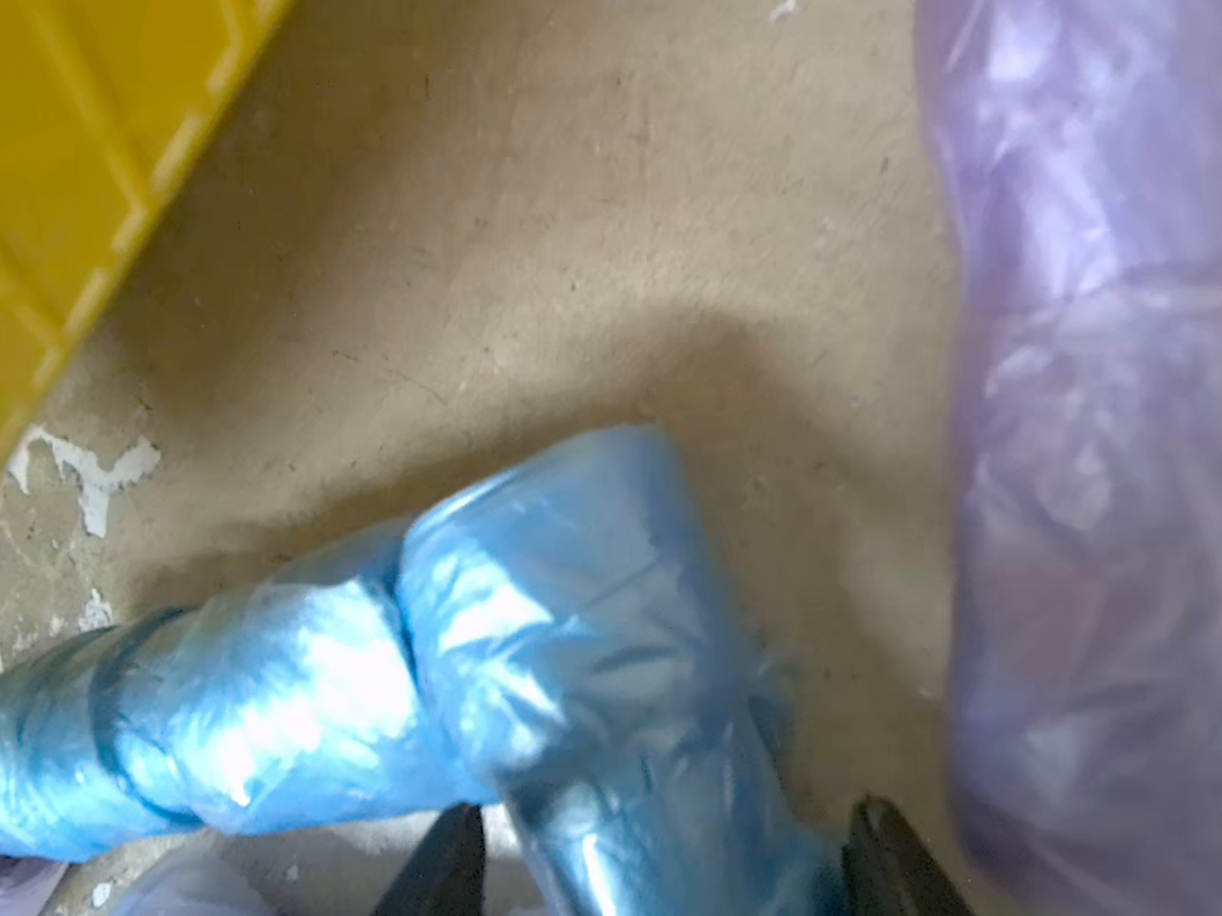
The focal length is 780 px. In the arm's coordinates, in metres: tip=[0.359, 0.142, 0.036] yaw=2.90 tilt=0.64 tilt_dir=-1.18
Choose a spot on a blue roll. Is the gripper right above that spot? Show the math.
Blue roll: at (638, 675)
Spot straight below the gripper: (665, 848)
Offset right in the picture ≈ -0.001 m
Offset up in the picture ≈ 0.021 m
Picture right, in the arm's axes = (cos(yaw), sin(yaw)) = (cos(2.90), sin(2.90)) = (-0.971, 0.239)
Picture up, in the arm's axes = (-sin(yaw), cos(yaw)) = (-0.239, -0.971)
Move = offset right × picture right + offset up × picture up = -0.001 × (-0.971, 0.239) + 0.021 × (-0.239, -0.971) = (-0.004, -0.021) m
Target = tip + move = (0.359, 0.142) + (-0.004, -0.021) = (0.355, 0.121) m
Distance to move = √((-0.004)² + (-0.021)²) = 0.021 m
Lined up (within 0.02 m)? 0.021 ≥ 0.02, so no
